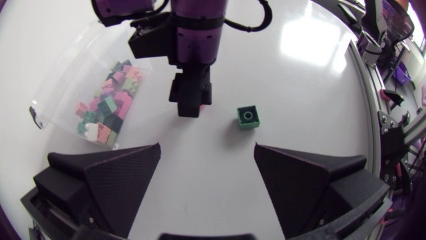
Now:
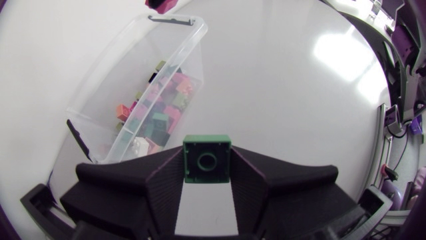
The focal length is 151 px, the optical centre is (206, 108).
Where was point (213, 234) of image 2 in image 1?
[187, 231]
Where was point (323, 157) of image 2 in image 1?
[301, 100]
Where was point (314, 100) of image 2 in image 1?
[269, 53]
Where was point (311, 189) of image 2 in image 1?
on the gripper
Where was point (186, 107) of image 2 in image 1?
[137, 92]
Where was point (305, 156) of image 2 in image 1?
[277, 104]
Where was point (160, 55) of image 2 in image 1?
[114, 57]
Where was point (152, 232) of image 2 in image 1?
on the gripper
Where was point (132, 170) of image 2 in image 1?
on the gripper
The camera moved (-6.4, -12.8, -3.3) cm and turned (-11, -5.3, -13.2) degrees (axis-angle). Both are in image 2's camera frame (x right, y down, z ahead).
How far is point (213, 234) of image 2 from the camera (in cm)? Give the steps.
Match in image 1: (187, 231)
Lens distortion: too large to triangulate
Estimated depth ≈ 23.9 cm
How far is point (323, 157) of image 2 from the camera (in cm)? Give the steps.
Match in image 1: (301, 100)
Lens distortion: too large to triangulate
Estimated depth ≈ 26.1 cm
